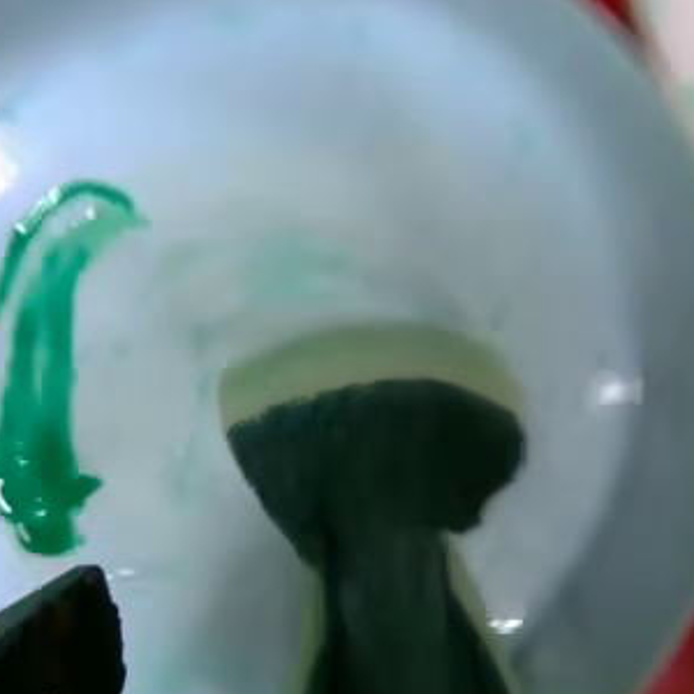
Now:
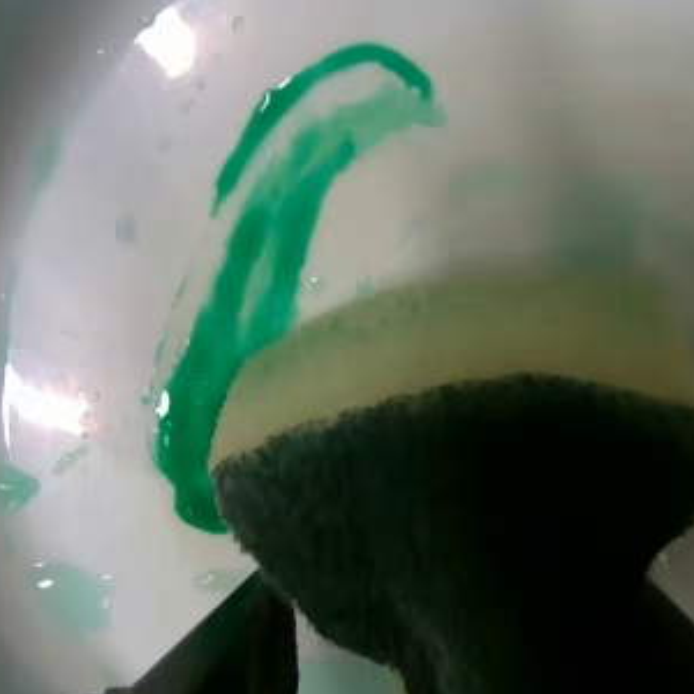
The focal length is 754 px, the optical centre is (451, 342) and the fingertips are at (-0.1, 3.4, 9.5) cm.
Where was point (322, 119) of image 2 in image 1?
[60, 238]
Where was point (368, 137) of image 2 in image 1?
[95, 244]
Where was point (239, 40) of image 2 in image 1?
out of view
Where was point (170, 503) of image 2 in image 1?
[13, 540]
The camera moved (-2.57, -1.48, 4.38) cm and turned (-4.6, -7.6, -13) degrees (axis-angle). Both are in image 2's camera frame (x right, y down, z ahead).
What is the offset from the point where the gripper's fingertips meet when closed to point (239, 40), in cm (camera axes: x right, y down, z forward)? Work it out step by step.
In image 1: out of view, so can't triangulate
Estimated depth ~ 8.8 cm
Right of the camera = (x - centre x) * depth / focal length = (239 - 451) * 8.8 / 754 = -2.5 cm
Down from the camera = (y - centre y) * depth / focal length = (40 - 342) * 8.8 / 754 = -3.5 cm
Offset = (right, down, depth) - fingertips = (-2.5, -3.5, 8.8) - (-0.1, 3.4, 9.5) = (-2.4, -6.9, -0.7) cm
Is that point where the fingertips would close? no
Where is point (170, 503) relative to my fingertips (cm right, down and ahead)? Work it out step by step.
In image 1: (13, 540)
Lens distortion: small
Corrected for the turn = (13, 540) rotated by (4.6, 7.6, 13) degrees = (118, 382)
Disparity in y = 382 - 503 = -121 px
Pixels from centre = 382 - 342 = 40 px
Depth = (focal length * move down - pixels from centre * move ahead) / disparity = (754 * (-1.48) - 40 * 4.38) / (-121) = (-1115.92 - 175.2) / (-121) = -1291.12 / (-121) = 10.7 cm
Right of the camera = (x - centre x) * depth / focal length = (170 - 451) * 10.7 / 754 = -4.0 cm
Down from the camera = (y - centre y) * depth / focal length = (503 - 342) * 10.7 / 754 = 2.3 cm
Offset = (right, down, depth) - fingertips = (-4.0, 2.3, 10.7) - (-0.1, 3.4, 9.5) = (-3.9, -1.1, 1.2) cm
Is that point where the fingertips would close? no
